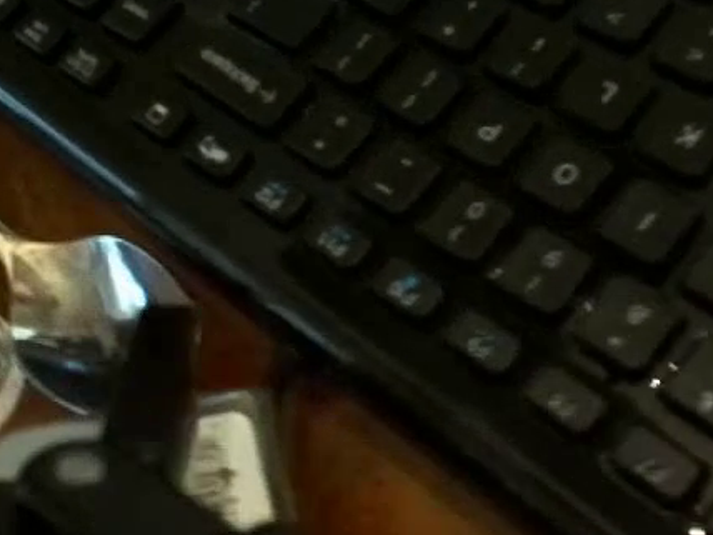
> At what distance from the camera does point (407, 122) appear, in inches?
roughly 10.1 inches
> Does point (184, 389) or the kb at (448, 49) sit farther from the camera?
the kb at (448, 49)
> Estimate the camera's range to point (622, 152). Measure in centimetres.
roughly 24.3 centimetres
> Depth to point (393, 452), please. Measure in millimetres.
roughly 249 millimetres
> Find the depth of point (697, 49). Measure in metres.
roughly 0.245 metres
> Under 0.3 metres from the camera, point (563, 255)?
yep
